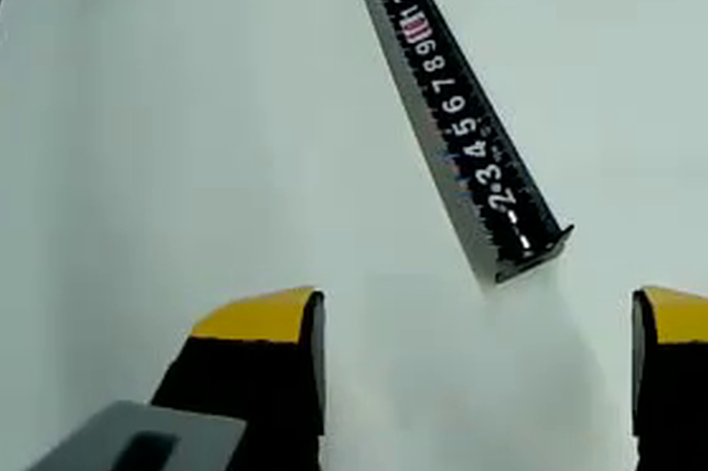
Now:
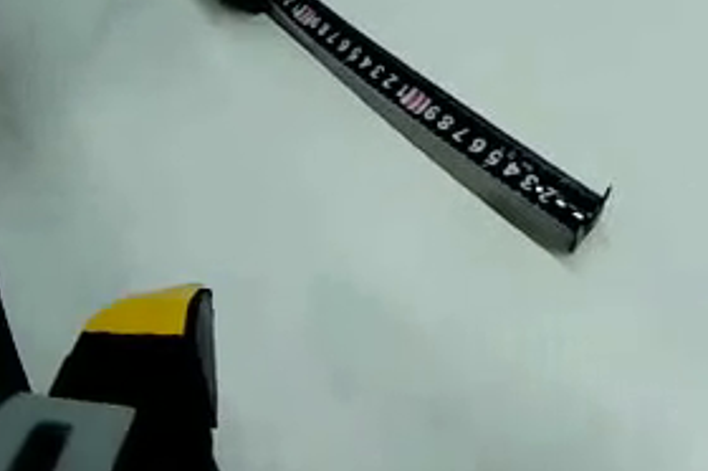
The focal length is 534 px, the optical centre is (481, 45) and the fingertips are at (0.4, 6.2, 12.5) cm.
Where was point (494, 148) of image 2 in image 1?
[470, 114]
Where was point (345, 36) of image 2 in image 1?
out of view
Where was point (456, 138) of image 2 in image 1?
[435, 86]
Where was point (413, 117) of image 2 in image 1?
[403, 46]
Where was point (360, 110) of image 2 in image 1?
[362, 19]
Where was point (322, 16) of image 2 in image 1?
out of view
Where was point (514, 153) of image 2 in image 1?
[489, 130]
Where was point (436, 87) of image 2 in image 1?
[442, 19]
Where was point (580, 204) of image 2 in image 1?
[532, 230]
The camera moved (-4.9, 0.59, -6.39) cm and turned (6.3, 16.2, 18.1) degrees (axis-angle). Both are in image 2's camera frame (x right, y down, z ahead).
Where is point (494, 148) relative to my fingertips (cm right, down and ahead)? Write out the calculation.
Match in image 1: (470, 114)
Lens distortion: small
With the camera's turn undone = (470, 114) rotated by (-6.3, -16.2, -18.1) degrees = (348, 203)
Shift in x = 348 − 494 = -146 px
Pixels from centre = 348 − 481 = -133 px
Depth = (focal length × move right − pixels from centre × move ahead) ÷ shift = (534 × (-4.9) − (-133) × (-6.39)) ÷ (-146) = (-2616.6 − 849.87) ÷ (-146) = -3466.47 ÷ (-146) = 23.7 cm
Right of the camera = (x − centre x) × depth ÷ focal length = (494 − 481) × 23.7 ÷ 534 = 0.6 cm
Down from the camera = (y − centre y) × depth ÷ focal length = (148 − 45) × 23.7 ÷ 534 = 4.6 cm
From the fingertips = (right, down, depth) − fingertips = (0.6, 4.6, 23.7) − (0.4, 6.2, 12.5) = (0.2, -1.6, 11.2) cm
Between the fingers? no
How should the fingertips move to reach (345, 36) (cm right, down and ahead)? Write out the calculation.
Match in image 1: out of view, so can't triangulate
Estimated depth ≈ 29.6 cm
Right of the camera ≈ -7.8 cm
Down from the camera ≈ -0.5 cm
From the fingertips = (right, down, depth) − fingertips = (-7.8, -0.5, 29.6) − (0.4, 6.2, 12.5) = (-8.2, -6.7, 17.1) cm
Between the fingers? no
